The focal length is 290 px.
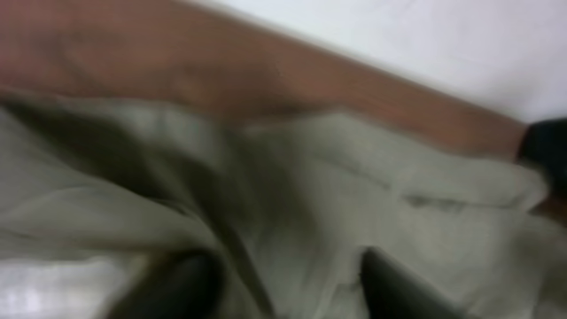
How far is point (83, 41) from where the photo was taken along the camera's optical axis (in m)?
0.235

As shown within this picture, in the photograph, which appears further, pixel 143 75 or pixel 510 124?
pixel 510 124

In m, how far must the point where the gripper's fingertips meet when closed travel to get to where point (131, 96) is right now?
0.204

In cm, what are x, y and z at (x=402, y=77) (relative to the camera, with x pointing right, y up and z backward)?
(14.6, 10.4, -36.1)

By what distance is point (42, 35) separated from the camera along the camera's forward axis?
226mm

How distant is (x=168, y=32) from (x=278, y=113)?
128 mm

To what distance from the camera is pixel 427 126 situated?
34.6 cm

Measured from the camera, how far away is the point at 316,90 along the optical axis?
0.305 metres

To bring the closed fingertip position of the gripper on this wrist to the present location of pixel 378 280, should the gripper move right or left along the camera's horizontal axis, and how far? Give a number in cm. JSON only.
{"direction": "right", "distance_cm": 2.4}

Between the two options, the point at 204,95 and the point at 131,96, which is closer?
the point at 131,96

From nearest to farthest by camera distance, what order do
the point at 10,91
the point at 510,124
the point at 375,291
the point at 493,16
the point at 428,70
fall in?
the point at 375,291
the point at 10,91
the point at 493,16
the point at 428,70
the point at 510,124

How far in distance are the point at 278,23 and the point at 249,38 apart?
38 mm

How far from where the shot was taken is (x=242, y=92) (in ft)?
0.889

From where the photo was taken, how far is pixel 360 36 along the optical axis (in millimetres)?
313

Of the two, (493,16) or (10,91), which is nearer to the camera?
(10,91)

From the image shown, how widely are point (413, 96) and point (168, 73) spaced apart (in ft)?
0.927

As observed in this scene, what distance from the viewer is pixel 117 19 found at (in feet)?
0.832

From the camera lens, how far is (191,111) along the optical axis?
0.244 meters

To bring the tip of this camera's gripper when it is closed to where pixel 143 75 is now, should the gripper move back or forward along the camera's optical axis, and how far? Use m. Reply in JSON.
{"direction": "forward", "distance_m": 0.147}

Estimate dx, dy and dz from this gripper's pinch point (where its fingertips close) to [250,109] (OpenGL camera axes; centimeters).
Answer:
(-3.2, 8.0, -17.2)

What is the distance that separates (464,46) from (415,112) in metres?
0.085

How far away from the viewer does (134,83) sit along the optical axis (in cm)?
23.7

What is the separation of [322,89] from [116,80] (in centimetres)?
19.3

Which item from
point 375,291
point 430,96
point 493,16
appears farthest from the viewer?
point 430,96

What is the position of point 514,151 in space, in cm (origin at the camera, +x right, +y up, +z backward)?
(31.2, 1.2, -38.9)

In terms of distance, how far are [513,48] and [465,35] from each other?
0.058 metres

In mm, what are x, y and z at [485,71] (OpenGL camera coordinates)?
(234, 104, -335)
